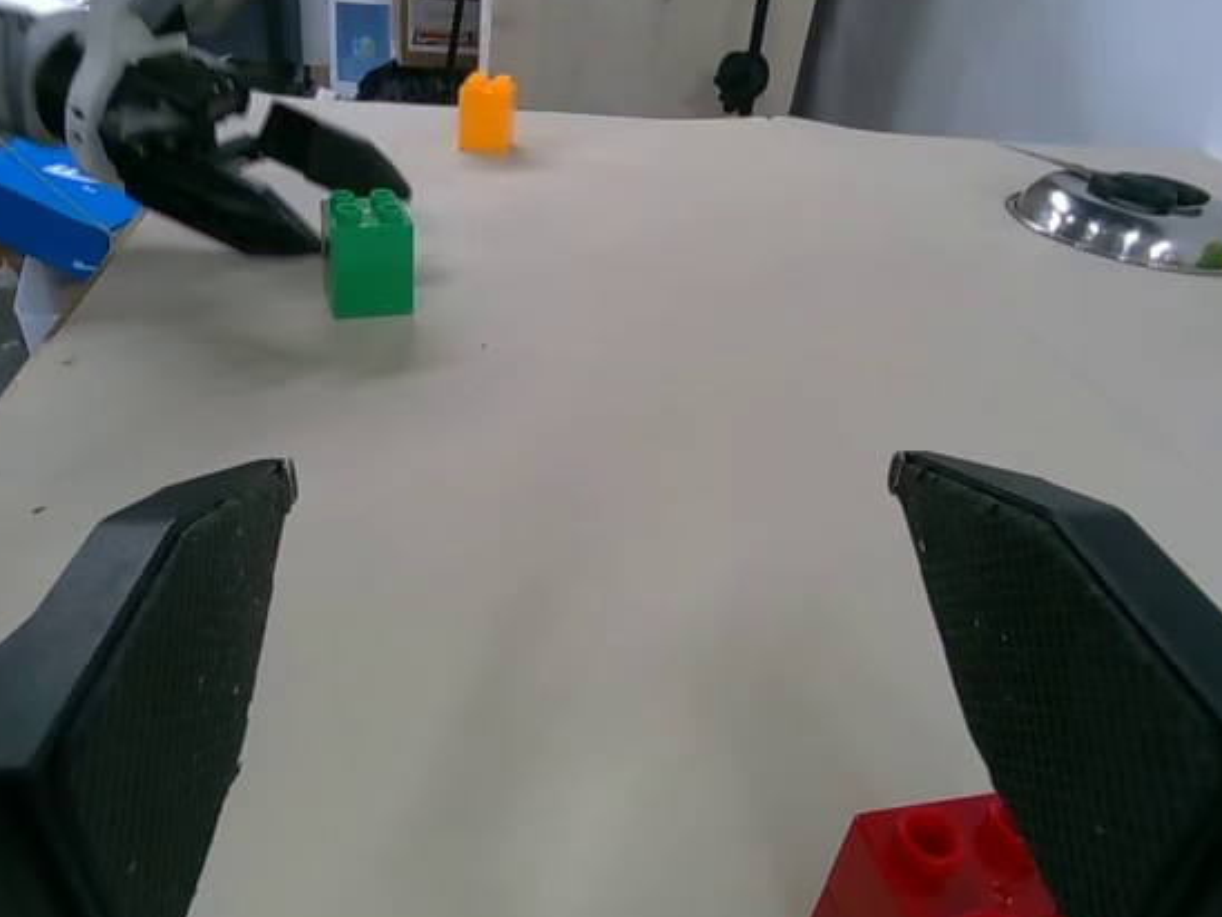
Input: Does the green cube @ x=364, y=230 have a width larger than 7 cm?
Output: Nope
Input: Horizontally speaking, does the green cube @ x=364, y=230 need to move left or right to be in the middle of the image?
Output: right
